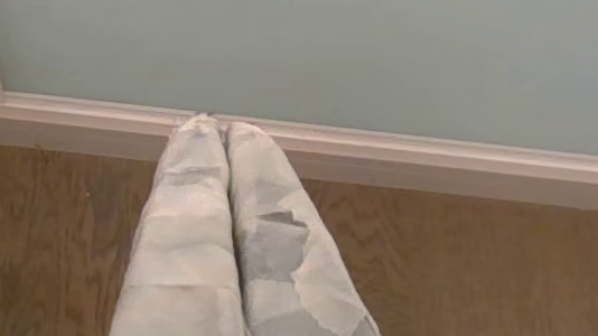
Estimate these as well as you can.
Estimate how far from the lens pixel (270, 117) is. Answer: Looks like 74cm.
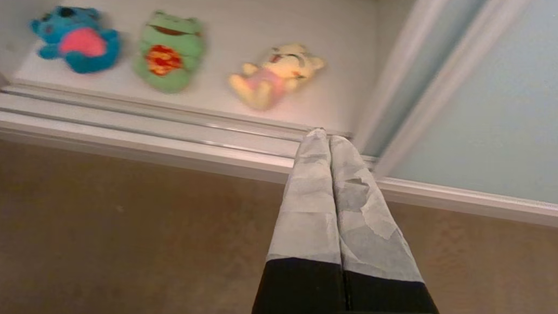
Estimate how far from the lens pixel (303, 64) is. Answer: Looks like 74cm.
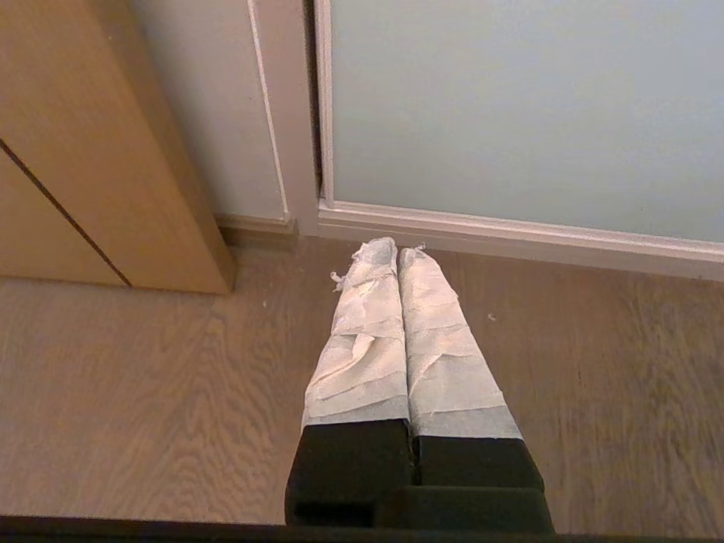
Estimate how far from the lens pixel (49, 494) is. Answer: Looks like 65cm.
